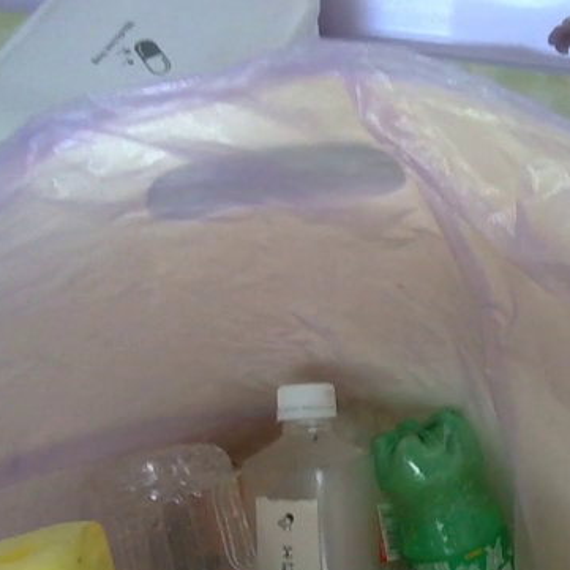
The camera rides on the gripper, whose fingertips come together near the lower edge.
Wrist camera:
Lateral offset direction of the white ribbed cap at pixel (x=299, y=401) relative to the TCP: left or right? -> left
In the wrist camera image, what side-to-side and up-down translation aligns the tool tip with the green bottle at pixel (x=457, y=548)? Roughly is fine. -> right: 2 in, down: 7 in
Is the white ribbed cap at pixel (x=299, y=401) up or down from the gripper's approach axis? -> down
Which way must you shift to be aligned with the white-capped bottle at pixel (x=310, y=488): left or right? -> left
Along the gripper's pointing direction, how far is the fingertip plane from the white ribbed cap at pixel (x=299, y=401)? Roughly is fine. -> 8 in
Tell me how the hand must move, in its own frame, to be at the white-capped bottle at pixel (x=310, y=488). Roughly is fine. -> left: 1 in, down: 5 in, forward: 6 in
